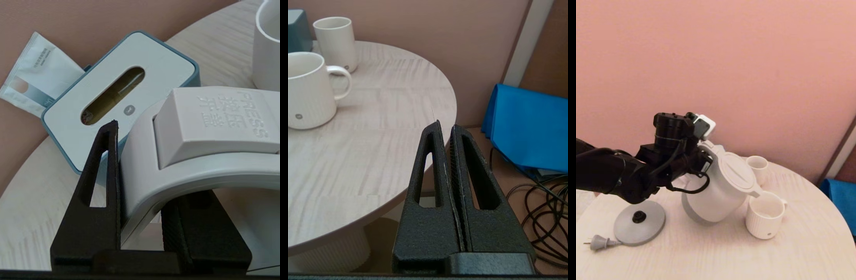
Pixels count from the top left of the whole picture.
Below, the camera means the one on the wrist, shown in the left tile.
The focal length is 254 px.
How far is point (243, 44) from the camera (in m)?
0.355
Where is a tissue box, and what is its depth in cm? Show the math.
Pixel: (115, 97)
Opposite edges: (60, 150), (175, 49)
Apparent size = sqrt((175 - 60)^2 + (150 - 49)^2) = 153 px
Physical size ≈ 17.5 cm
Distance from the camera = focal length * physical size / apparent size = 254 * 17.5 / 153 = 29.1 cm
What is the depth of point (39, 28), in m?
0.320
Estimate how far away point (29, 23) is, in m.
0.309
